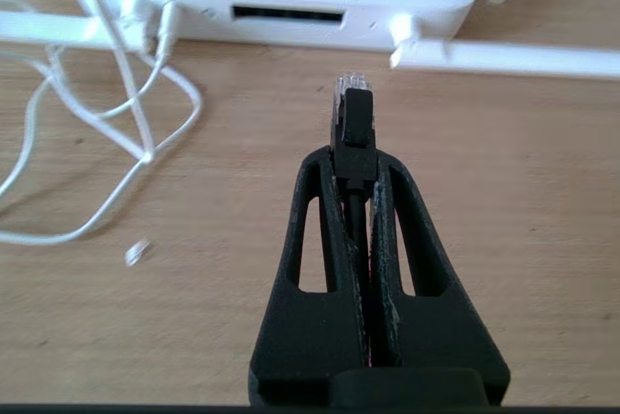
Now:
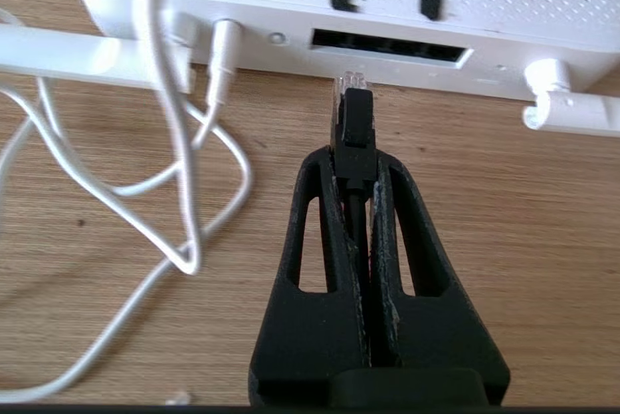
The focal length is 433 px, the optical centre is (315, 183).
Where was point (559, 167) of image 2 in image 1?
[426, 98]
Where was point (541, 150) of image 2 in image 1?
[413, 86]
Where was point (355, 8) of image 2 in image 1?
out of view
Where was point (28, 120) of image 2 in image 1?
[47, 79]
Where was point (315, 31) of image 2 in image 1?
[234, 8]
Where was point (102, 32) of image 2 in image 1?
[92, 16]
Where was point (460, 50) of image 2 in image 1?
[340, 15]
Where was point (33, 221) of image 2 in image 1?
[49, 142]
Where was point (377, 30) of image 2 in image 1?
[277, 4]
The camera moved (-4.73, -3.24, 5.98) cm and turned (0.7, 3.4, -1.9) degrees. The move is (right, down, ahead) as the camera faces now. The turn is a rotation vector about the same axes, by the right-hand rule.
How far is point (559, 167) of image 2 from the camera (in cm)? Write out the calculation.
In image 1: (426, 98)
Lens distortion: small
Corrected for the turn = (426, 98) rotated by (-0.7, -3.4, 1.9) degrees = (401, 108)
Parallax in x = 401 - 559 = -158 px
Pixels from centre = 401 - 315 = 86 px
Depth = (focal length * move right - pixels from centre * move ahead) / parallax = (433 * (-4.73) - 86 * 5.98) / (-158) = (-2048.09 - 514.28) / (-158) = -2562.37 / (-158) = 16.2 cm
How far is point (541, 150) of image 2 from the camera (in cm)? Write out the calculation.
In image 1: (413, 86)
Lens distortion: small
Corrected for the turn = (413, 86) rotated by (-0.7, -3.4, 1.9) degrees = (389, 95)
Parallax in x = 389 - 541 = -152 px
Pixels from centre = 389 - 315 = 74 px
Depth = (focal length * move right - pixels from centre * move ahead) / parallax = (433 * (-4.73) - 74 * 5.98) / (-152) = (-2048.09 - 442.52) / (-152) = -2490.61 / (-152) = 16.4 cm
